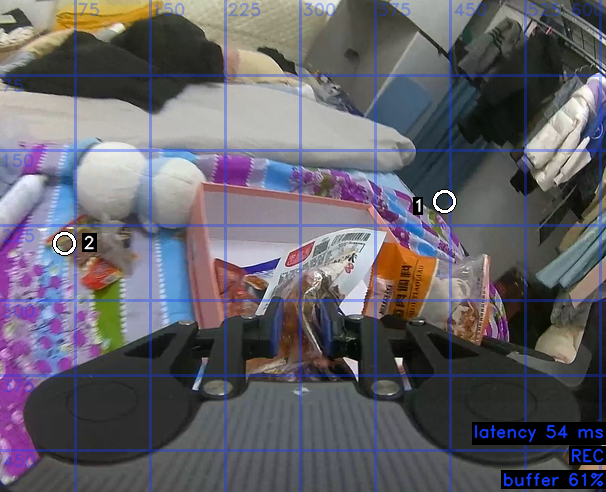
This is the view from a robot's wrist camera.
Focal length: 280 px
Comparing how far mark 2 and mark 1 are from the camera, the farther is mark 1.
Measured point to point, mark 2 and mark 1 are 264.0 cm apart.
